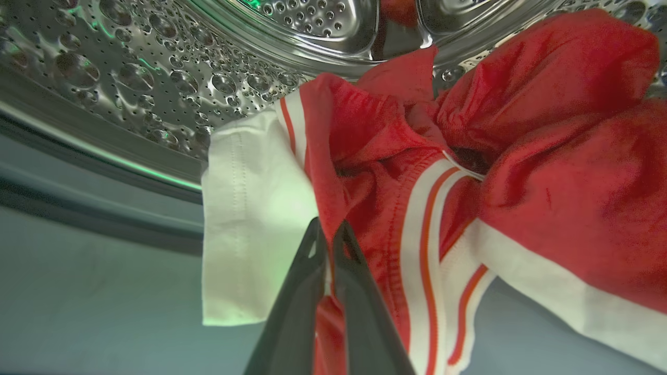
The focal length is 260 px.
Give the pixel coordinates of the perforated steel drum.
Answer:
(171, 83)

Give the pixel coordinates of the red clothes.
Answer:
[396, 171]

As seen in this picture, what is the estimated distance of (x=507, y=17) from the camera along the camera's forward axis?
23.5cm
